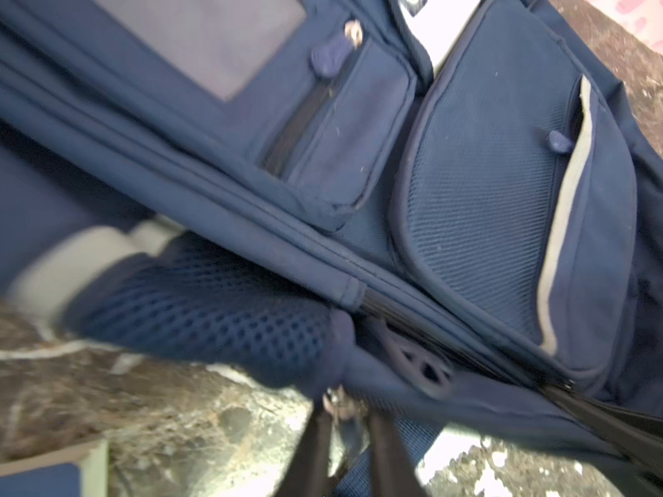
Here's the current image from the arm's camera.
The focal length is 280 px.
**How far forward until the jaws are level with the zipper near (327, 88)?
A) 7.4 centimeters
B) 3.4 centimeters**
A)

